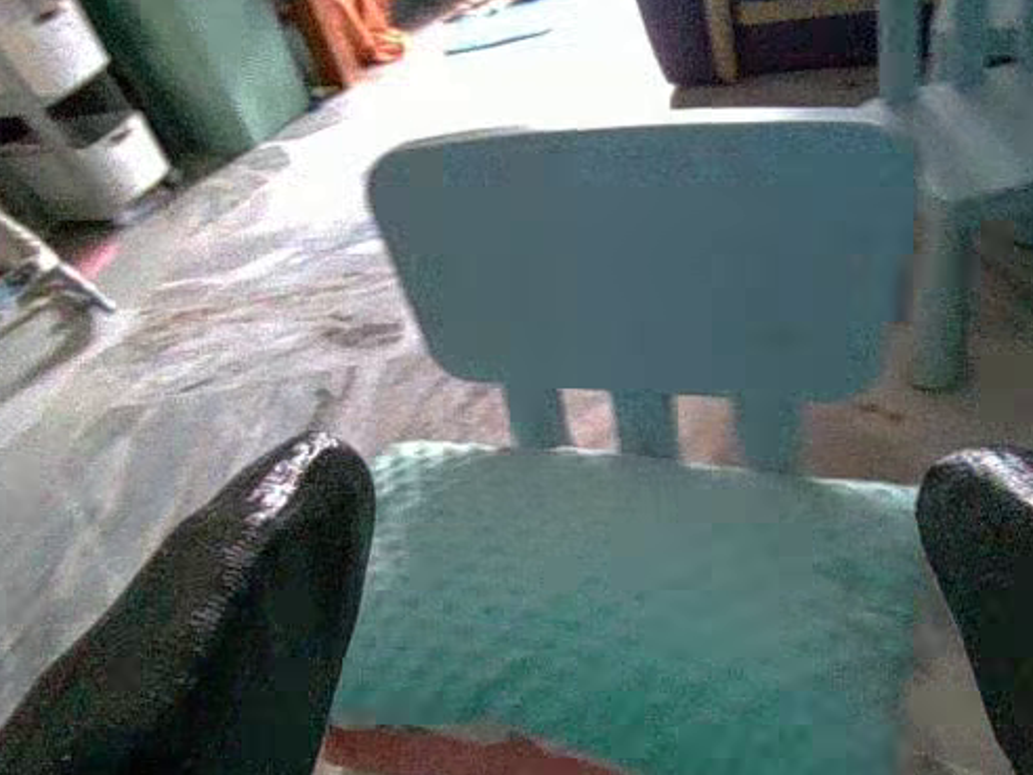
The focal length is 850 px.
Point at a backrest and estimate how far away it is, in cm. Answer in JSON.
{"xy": [719, 253], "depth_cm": 54.4}
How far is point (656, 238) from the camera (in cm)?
55.4
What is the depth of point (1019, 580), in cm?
8.3
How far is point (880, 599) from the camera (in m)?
0.486
